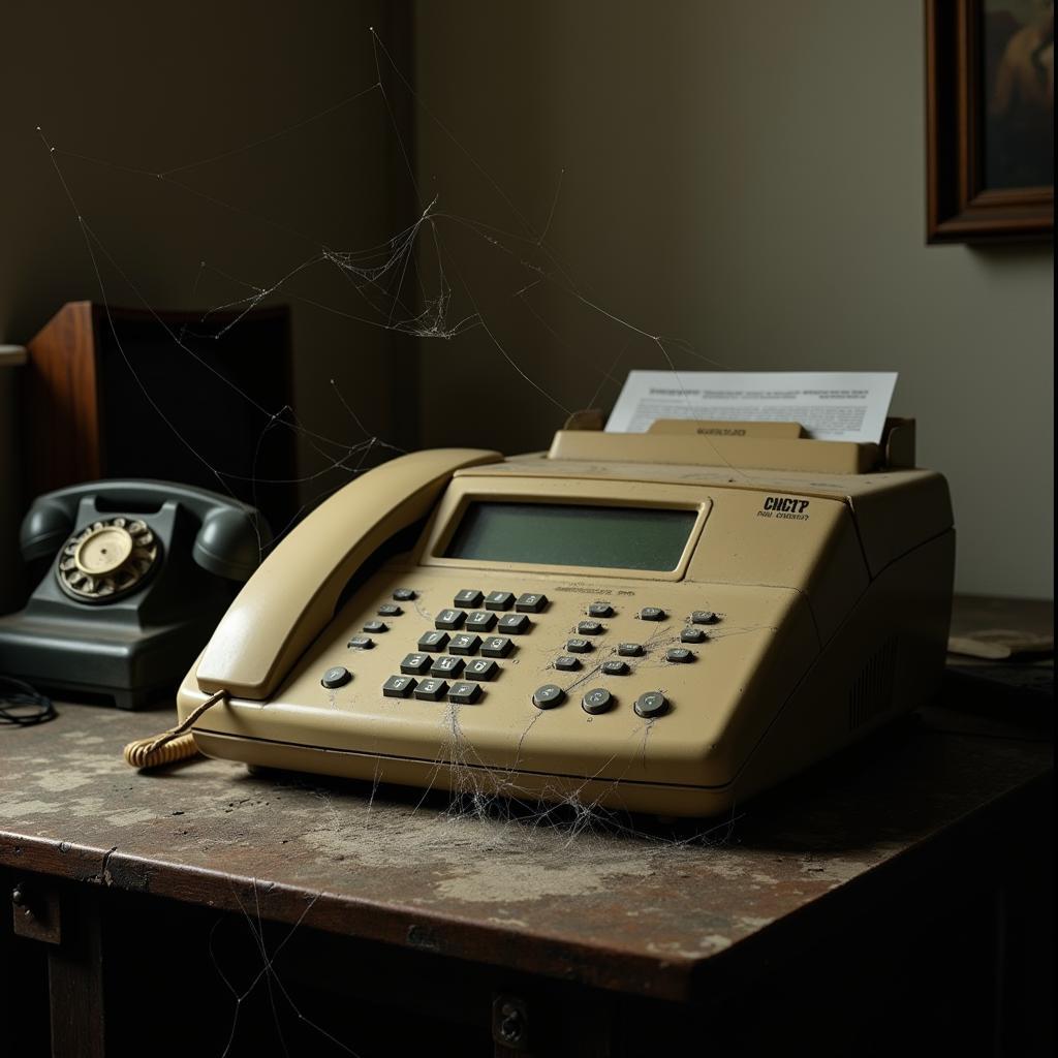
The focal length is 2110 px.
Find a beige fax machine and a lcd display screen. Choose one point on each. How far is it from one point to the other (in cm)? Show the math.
Beige fax machine: at (591, 618), depth ~ 113.8 cm
Lcd display screen: at (573, 534), depth ~ 121.0 cm
Difference in the image plane ~ 4.6 cm
Depth difference = 121.0 - 113.8 = 7.2 cm
Distance = sqrt(difference in the image plane**2 + depth difference**2) = sqrt(4.6**2 + 7.2**2) = 8.5 cm
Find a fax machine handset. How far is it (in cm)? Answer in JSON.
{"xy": [318, 569], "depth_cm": 119.5}
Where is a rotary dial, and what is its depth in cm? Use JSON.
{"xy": [106, 560], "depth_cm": 143.8}
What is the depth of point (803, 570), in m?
1.118
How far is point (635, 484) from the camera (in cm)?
122.0
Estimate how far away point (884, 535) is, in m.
1.183
